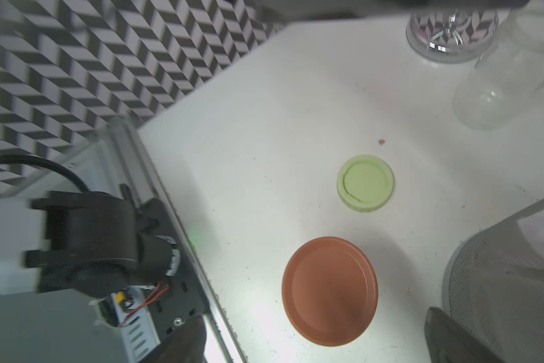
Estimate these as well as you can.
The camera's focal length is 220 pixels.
Query: will need to grip the green lid at (366, 181), how wide is it
(Unit: m) A rough figure will do.
Result: about 0.08 meters
Query: will need to grip the orange lid at (317, 293), how wide is it
(Unit: m) A rough figure will do.
Result: about 0.08 meters
Query: What depth does the camera see the green lid at (366, 181) at? (Unit: m) A rough figure will do.
Result: about 0.32 meters
